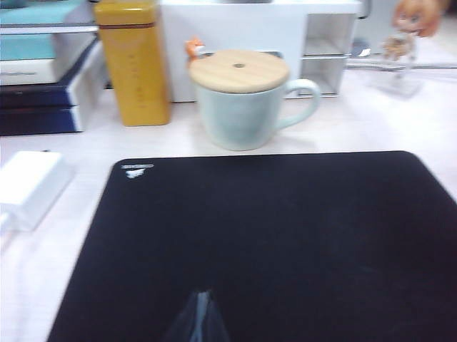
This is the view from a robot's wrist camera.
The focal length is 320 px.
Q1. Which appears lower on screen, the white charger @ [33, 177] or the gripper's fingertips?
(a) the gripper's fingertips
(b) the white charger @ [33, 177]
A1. (a) the gripper's fingertips

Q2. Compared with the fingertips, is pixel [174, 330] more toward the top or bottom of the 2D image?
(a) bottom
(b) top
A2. (a) bottom

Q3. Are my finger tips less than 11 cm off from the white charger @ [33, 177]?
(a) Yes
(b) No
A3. (b) No

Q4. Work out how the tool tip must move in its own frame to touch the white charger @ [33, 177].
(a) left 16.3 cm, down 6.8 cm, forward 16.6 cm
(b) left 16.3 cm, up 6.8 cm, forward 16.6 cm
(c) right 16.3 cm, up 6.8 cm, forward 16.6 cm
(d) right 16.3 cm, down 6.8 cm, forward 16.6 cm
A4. (a) left 16.3 cm, down 6.8 cm, forward 16.6 cm

